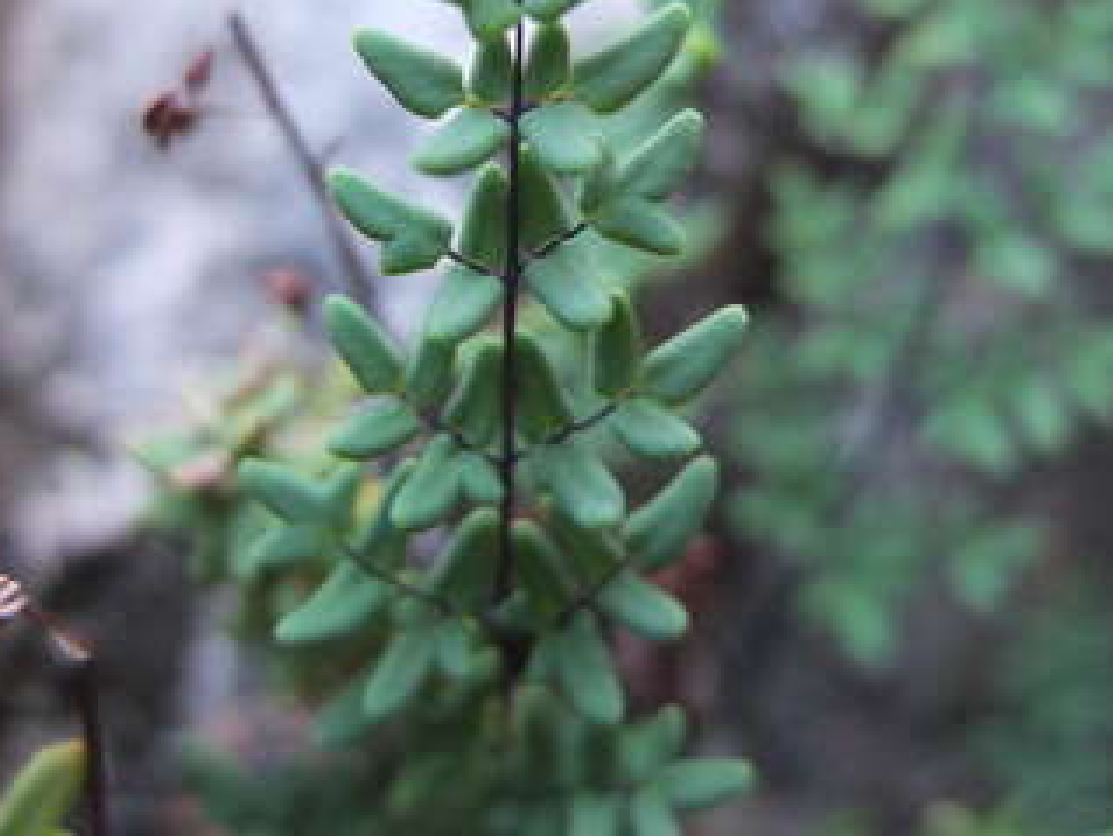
Is the small green plant seen at (953,194) nearer to the camera than the plant stalk seen at (509,302), or the other way round?
=> the plant stalk
If I'm looking through this camera, how far away is the thin brown twig seen at (302,162)?
=> approximately 16.3cm
Distance between the plant stalk seen at (509,302) and the small green plant seen at (953,194) please
=> approximately 7.7cm
What's the range from the camera to pixel (428,498)?
=> approximately 14.3cm
Range to pixel (526,194)?
=> approximately 13.5cm
Give me the depth of pixel (127,82).
=> approximately 23.1cm
